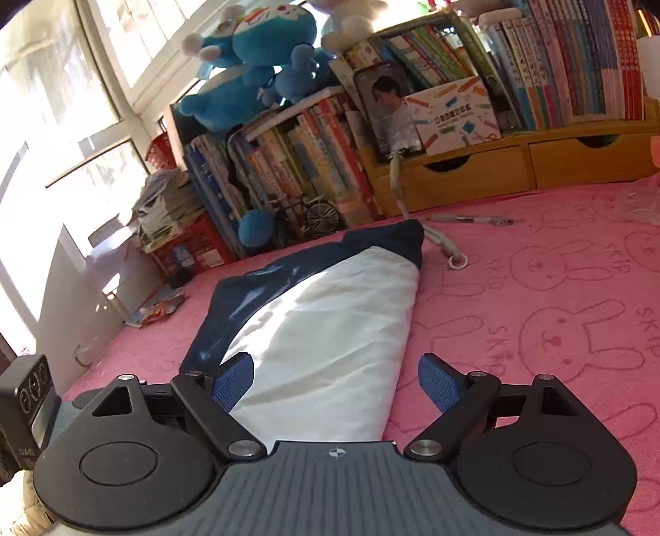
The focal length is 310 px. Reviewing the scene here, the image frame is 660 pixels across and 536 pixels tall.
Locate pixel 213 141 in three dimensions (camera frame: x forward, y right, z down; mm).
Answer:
(568, -263, -304)

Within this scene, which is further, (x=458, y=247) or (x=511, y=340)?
(x=458, y=247)

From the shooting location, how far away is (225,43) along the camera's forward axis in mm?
446

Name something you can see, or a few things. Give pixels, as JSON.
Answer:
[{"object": "white cord", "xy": [444, 243]}, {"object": "pen", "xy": [470, 219]}]

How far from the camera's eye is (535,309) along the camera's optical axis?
0.18 metres

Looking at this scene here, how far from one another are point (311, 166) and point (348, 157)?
0.271 ft

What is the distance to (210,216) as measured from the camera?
2.192 ft

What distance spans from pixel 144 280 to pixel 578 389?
0.98 metres

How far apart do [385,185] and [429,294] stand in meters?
0.30

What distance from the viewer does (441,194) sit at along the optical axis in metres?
0.44

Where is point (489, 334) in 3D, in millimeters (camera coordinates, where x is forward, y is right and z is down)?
(179, 97, 32)

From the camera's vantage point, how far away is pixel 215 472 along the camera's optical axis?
0.05m

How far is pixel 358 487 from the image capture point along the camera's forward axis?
0.04 m

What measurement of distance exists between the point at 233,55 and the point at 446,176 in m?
0.47

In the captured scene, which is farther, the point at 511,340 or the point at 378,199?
the point at 378,199

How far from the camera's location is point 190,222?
678 millimetres

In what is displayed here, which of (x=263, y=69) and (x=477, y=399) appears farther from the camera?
(x=263, y=69)

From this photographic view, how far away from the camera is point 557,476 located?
0.04 meters
